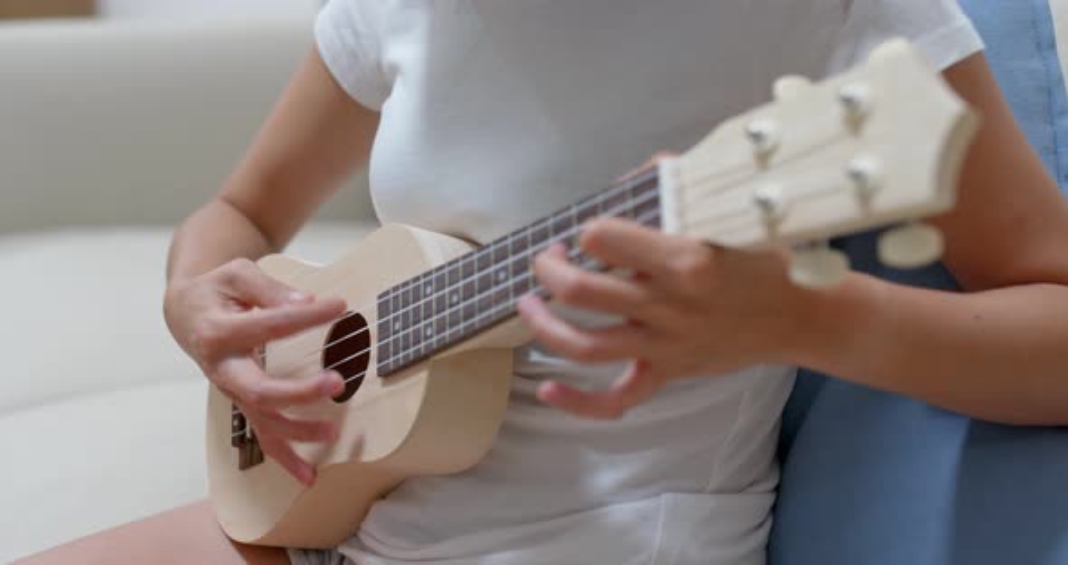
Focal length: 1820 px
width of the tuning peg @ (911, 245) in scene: 18 mm
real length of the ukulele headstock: 135 mm
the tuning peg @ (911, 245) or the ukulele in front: the tuning peg
